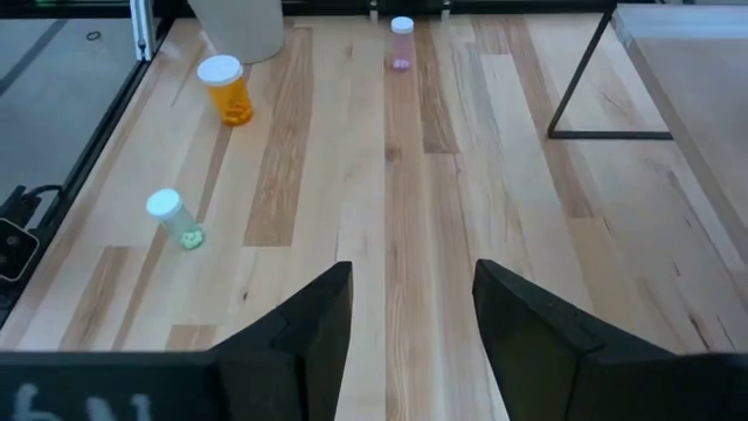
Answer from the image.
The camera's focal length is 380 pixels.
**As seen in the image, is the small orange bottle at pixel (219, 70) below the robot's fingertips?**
no

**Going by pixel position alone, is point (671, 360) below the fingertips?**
yes

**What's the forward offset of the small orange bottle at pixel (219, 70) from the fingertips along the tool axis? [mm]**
327 mm

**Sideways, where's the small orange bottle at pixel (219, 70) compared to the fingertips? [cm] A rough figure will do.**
left: 18 cm

